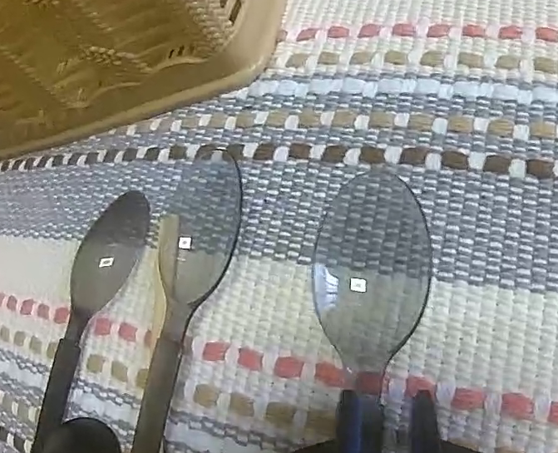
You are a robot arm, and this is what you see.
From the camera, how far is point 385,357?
Point 385,357 appears at a camera distance of 13.5 centimetres.

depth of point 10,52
The camera sees point 10,52 at a depth of 17.7 centimetres.

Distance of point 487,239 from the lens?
The distance from the camera to point 487,239 is 13.6 centimetres.

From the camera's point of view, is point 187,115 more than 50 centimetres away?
no

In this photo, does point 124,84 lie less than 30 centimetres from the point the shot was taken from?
yes

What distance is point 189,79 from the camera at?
From where the picture was taken, point 189,79 is about 19.7 centimetres away.

